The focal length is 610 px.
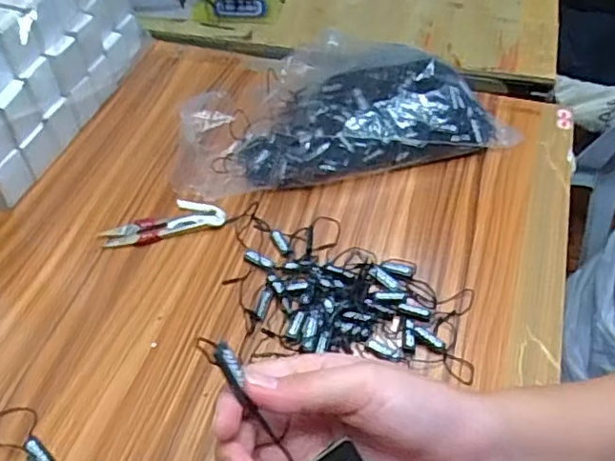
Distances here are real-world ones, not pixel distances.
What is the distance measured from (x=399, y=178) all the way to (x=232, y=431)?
377 mm

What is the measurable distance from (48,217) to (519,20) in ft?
1.90

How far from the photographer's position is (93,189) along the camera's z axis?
23.17 inches

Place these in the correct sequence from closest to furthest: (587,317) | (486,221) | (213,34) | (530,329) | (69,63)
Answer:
(530,329) < (486,221) < (69,63) < (213,34) < (587,317)

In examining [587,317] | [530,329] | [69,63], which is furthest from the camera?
[587,317]

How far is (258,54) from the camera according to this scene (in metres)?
0.71

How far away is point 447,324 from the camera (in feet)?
1.54

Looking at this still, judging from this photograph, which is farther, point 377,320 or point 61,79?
point 61,79

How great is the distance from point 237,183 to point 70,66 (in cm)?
20.9

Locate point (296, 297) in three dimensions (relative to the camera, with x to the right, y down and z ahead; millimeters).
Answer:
(-9, 53, 483)

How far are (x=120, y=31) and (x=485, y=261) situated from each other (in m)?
0.46

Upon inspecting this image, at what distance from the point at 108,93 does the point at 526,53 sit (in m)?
0.47

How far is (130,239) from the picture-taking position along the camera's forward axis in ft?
1.76

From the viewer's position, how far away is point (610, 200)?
4.428 feet

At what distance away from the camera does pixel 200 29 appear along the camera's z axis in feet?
2.45

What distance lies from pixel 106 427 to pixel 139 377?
0.04m

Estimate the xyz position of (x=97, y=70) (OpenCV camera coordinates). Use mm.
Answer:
(-220, -169, 641)

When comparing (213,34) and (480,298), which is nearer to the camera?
(480,298)

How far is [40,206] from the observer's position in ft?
1.88

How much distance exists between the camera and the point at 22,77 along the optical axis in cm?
55.0

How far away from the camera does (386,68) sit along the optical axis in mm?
598

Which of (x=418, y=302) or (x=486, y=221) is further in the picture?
(x=486, y=221)

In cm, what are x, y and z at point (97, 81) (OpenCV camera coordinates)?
(-22.1, -15.7, 64.3)
